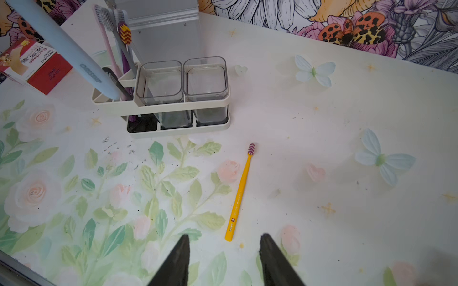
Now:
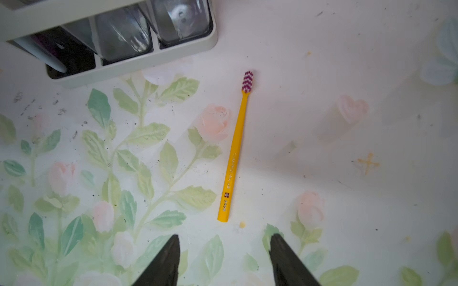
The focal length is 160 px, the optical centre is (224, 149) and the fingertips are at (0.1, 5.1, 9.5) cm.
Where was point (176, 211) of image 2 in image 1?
[195, 229]
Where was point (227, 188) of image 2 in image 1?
[234, 215]
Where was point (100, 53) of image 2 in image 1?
[161, 122]
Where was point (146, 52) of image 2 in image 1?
[188, 126]
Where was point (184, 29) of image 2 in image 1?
[212, 119]
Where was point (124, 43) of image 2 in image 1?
[177, 120]
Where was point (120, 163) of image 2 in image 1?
[162, 189]
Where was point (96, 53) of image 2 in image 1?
[159, 122]
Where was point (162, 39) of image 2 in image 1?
[198, 121]
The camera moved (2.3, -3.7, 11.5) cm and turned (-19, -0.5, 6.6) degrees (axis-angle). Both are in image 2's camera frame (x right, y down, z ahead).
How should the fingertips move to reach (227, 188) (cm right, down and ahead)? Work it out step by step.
In image 1: (234, 215)
Lens distortion: small, but non-square pixels can throw off triangulation
Depth ≈ 20.2 cm
Right of the camera ≈ 0.4 cm
Down from the camera ≈ 4.6 cm
From the fingertips = (right, down, depth) − fingertips = (0.4, 4.6, 20.2) − (0.1, 5.1, 9.5) = (0.3, -0.5, 10.7) cm
Would closing now pinch that exact spot? no
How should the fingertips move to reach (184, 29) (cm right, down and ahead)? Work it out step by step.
In image 1: (212, 119)
Lens distortion: small, but non-square pixels can throw off triangulation
Depth ≈ 19.4 cm
Right of the camera ≈ -4.9 cm
Down from the camera ≈ -13.5 cm
From the fingertips = (right, down, depth) − fingertips = (-4.9, -13.5, 19.4) − (0.1, 5.1, 9.5) = (-5.0, -18.6, 9.9) cm
Would closing now pinch that exact spot? no
